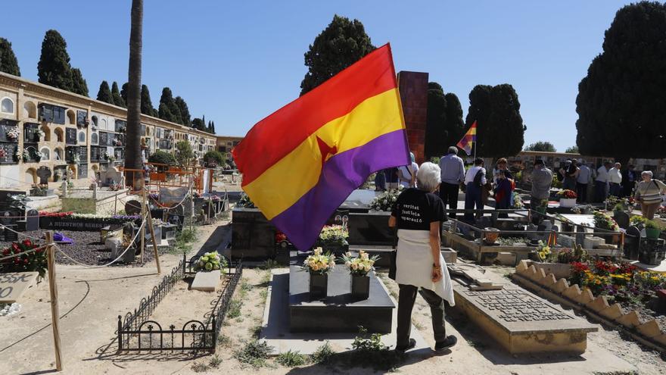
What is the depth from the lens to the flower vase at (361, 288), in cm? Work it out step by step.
Edge pixels: (360, 274), (360, 300)
Physical size across the view: about 32.6 cm
Size in the image = 300 - 274 = 26 px
Focal length: about 430 px
Depth = focal length * physical size / size in the image = 430 * 32.6 / 26 = 539.2 cm
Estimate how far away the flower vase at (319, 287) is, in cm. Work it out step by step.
Edge pixels: (318, 272), (318, 299)
Physical size across the view: about 34.6 cm
Size in the image = 299 - 272 = 27 px
Depth = focal length * physical size / size in the image = 430 * 34.6 / 27 = 551.0 cm
